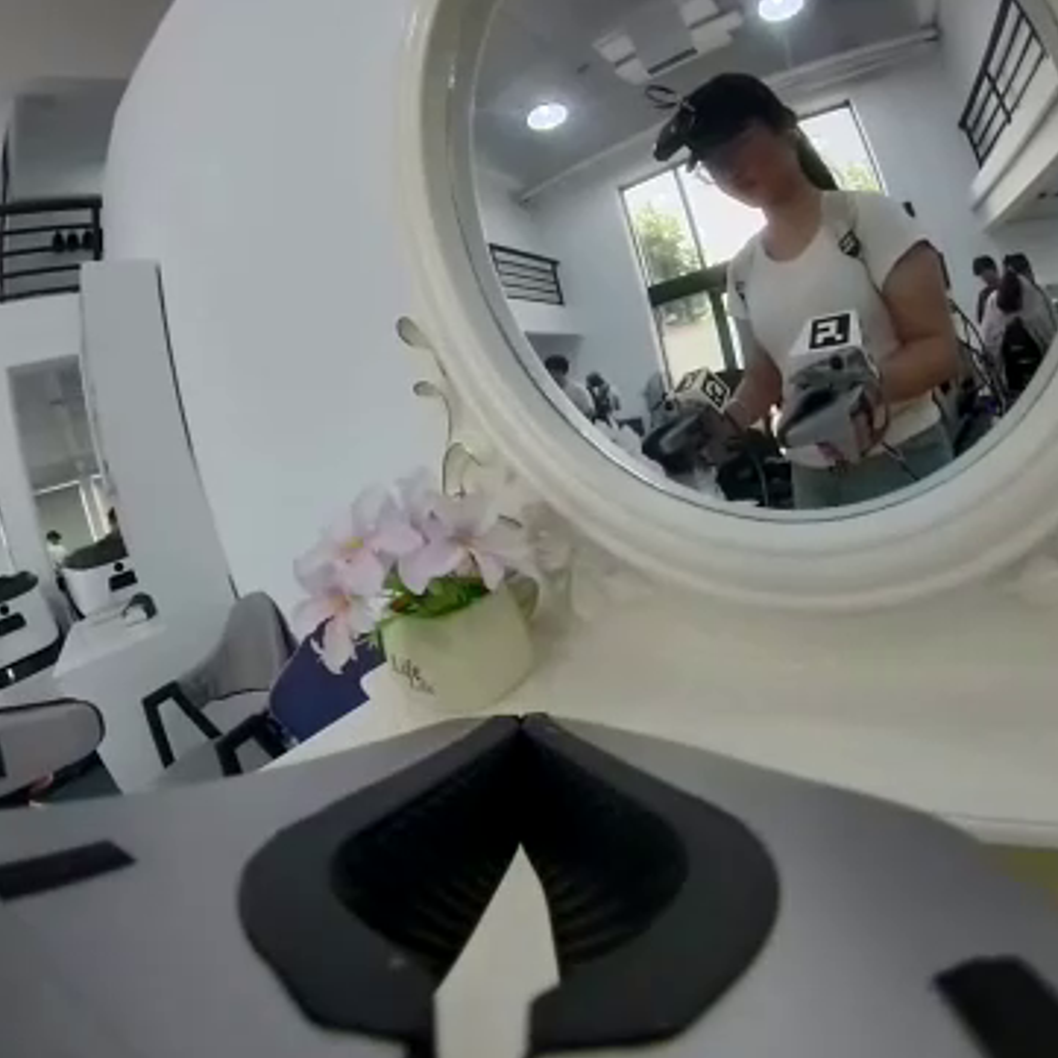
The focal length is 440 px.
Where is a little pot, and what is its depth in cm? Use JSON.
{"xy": [455, 652], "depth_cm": 30.5}
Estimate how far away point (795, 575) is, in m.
0.238
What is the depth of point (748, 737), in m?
0.221
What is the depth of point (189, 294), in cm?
89.4
